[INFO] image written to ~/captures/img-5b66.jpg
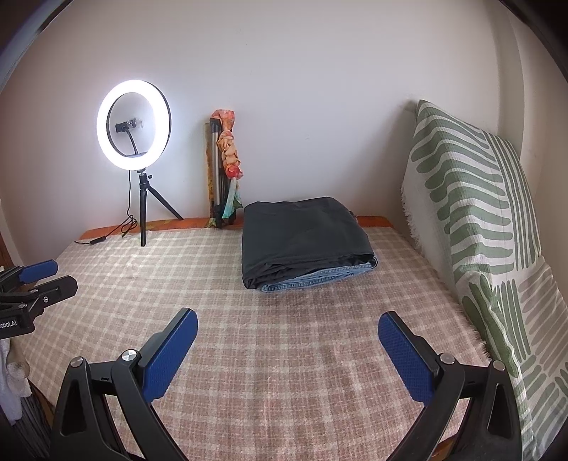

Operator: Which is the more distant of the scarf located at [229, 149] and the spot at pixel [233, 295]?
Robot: The scarf located at [229, 149].
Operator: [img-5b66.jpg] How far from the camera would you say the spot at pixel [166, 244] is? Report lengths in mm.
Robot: 523 mm.
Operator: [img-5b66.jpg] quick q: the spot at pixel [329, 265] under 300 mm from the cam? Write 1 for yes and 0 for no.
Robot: 0
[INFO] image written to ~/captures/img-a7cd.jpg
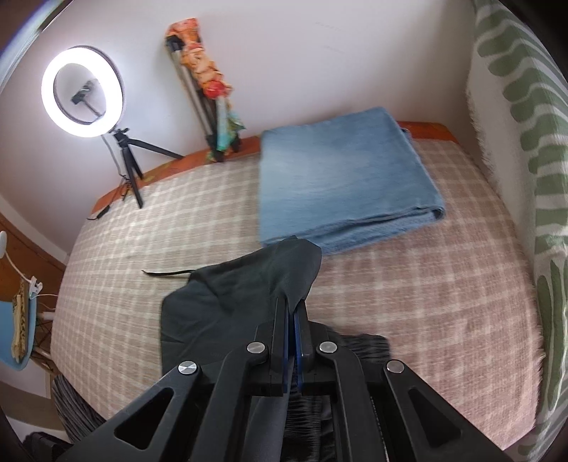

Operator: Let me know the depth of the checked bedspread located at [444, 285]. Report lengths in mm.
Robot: 214 mm.
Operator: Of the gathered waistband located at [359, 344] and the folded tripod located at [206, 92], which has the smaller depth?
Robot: The gathered waistband.
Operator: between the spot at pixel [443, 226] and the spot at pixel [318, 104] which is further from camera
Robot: The spot at pixel [318, 104].
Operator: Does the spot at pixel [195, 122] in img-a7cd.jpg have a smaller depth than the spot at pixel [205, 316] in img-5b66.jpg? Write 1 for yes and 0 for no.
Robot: 0
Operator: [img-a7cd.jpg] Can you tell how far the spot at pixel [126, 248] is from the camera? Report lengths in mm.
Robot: 381 mm.
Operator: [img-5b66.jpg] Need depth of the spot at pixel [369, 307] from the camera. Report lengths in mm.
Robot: 365 mm.
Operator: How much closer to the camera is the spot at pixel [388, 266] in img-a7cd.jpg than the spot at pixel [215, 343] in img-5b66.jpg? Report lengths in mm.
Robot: 52 mm.
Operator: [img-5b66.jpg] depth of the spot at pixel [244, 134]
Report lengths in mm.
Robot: 532 mm.
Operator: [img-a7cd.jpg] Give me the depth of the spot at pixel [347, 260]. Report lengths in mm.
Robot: 261 mm.
